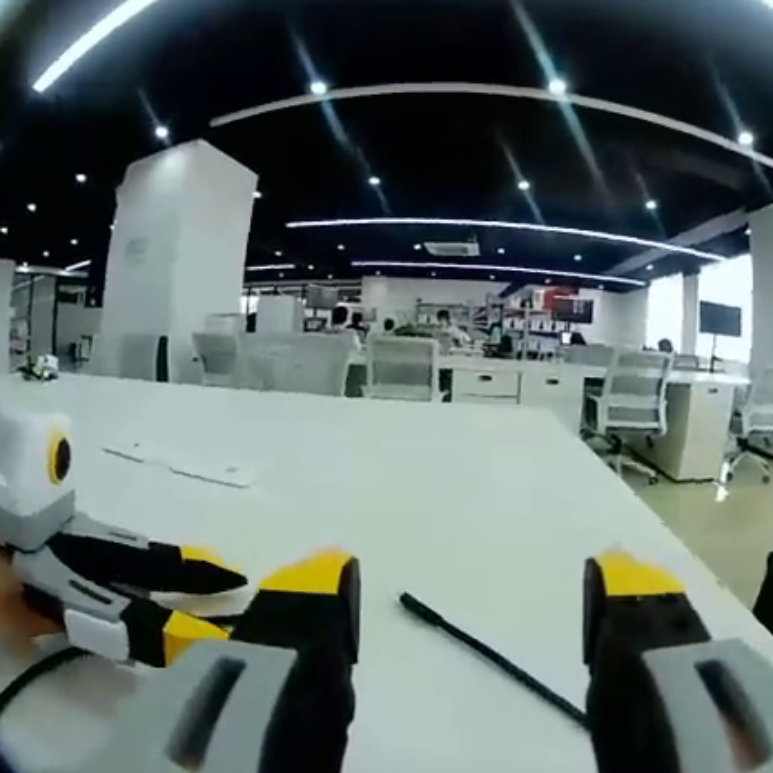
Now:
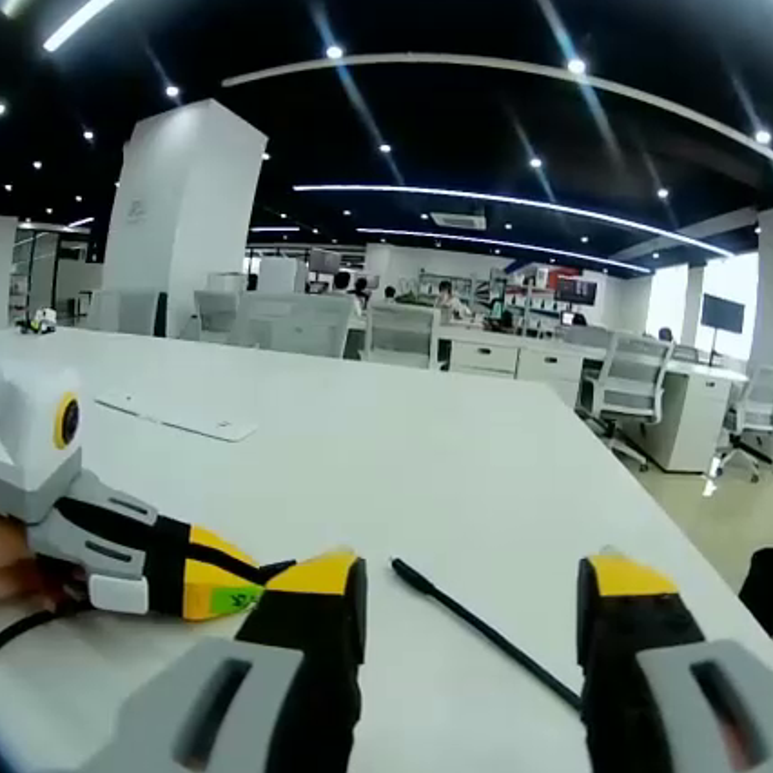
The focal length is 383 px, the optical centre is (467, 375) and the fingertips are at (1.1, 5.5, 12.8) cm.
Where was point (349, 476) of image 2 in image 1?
[355, 513]
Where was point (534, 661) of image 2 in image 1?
[539, 682]
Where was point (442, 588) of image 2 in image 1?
[449, 620]
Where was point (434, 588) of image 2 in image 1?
[442, 620]
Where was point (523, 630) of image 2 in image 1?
[529, 655]
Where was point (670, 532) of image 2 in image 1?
[675, 547]
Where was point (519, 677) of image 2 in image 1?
[525, 698]
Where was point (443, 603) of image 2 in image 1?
[451, 633]
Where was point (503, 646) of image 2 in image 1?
[510, 670]
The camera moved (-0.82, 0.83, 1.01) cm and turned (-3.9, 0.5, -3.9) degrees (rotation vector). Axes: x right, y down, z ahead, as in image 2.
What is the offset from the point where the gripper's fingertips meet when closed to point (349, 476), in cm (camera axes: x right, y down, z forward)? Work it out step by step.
Match in image 1: (355, 513)
Lens distortion: small
Without the rotation = (355, 513) rotated by (3.9, -0.5, 3.9) degrees = (346, 477)
Shift in x = 346 − 349 = -3 px, too small to triangulate
Depth ≈ 34.4 cm
Right of the camera ≈ -11.3 cm
Down from the camera ≈ 9.6 cm
Offset = (right, down, depth) − fingertips = (-11.3, 9.6, 34.4) − (1.1, 5.5, 12.8) = (-12.4, 4.1, 21.6) cm
If I closed now, would that point be between the fingertips? no
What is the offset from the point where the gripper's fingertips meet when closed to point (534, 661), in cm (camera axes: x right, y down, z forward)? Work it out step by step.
Match in image 1: (539, 682)
Lens distortion: too large to triangulate
Depth ≈ 14.8 cm
Right of the camera ≈ 3.3 cm
Down from the camera ≈ 14.1 cm
Offset = (right, down, depth) − fingertips = (3.3, 14.1, 14.8) − (1.1, 5.5, 12.8) = (2.2, 8.6, 2.0) cm
If I closed now, would that point be between the fingertips? no
